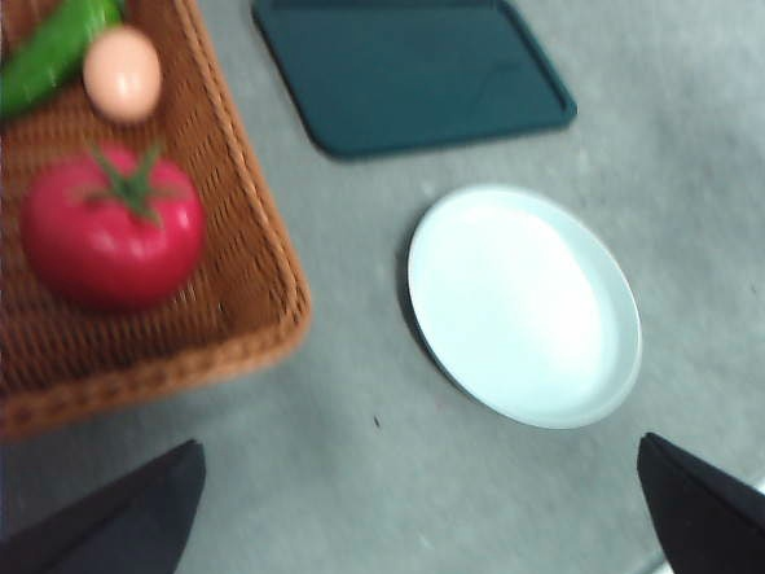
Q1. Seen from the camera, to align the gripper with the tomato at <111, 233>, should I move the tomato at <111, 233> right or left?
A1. Right

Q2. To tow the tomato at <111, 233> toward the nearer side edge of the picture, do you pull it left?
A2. Yes

